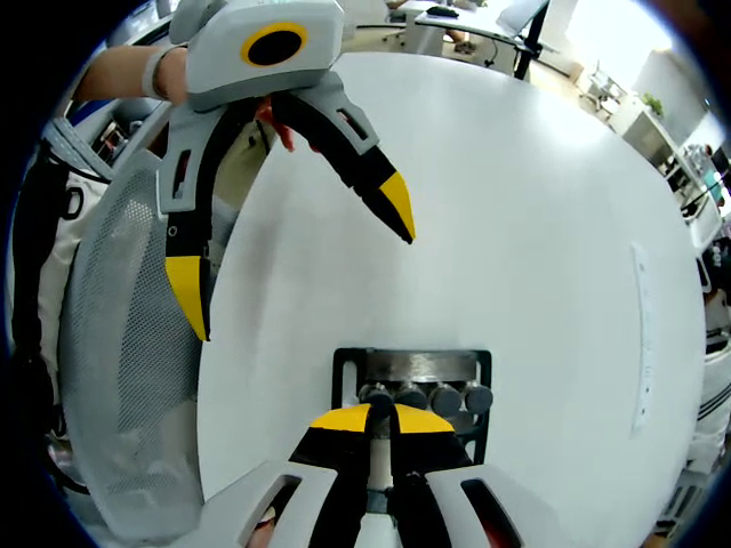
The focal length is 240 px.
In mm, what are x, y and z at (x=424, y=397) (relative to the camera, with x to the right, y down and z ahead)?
(29, 65, 134)

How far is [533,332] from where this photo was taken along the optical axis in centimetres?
20.0

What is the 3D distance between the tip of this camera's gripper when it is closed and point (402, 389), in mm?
24

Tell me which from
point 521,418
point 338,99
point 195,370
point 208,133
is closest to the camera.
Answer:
point 208,133

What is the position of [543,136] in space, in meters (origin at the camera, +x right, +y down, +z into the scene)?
(0.283, -0.262, 0.277)

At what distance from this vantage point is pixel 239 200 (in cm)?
108.2

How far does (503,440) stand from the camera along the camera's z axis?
0.576 ft

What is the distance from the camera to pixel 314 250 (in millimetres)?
226

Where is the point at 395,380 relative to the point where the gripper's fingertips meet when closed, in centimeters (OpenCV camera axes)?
(0.9, -0.1, 2.9)

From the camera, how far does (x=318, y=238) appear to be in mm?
229

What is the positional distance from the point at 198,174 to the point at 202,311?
0.225 ft

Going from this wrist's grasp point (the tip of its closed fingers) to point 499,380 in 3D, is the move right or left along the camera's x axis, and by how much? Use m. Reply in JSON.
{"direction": "right", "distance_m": 0.109}

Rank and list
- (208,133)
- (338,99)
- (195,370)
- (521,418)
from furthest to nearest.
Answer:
(195,370)
(521,418)
(338,99)
(208,133)

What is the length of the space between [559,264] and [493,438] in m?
0.199

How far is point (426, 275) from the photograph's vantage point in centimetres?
21.7

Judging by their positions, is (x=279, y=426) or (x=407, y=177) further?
(x=407, y=177)

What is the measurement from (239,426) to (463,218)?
1.017 ft

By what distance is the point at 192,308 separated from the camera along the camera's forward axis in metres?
0.097

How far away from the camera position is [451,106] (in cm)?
28.7

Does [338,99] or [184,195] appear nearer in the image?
[184,195]

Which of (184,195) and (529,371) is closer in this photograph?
(184,195)

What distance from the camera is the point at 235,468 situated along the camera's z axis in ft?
0.557

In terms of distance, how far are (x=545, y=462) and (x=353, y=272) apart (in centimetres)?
29.2

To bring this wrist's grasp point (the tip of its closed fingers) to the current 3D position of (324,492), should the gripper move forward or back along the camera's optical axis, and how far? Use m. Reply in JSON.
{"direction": "back", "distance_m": 0.081}

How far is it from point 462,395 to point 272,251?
0.212m

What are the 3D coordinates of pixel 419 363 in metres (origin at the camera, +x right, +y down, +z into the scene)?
(0.029, 0.050, 0.158)

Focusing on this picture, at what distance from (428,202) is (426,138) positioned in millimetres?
108
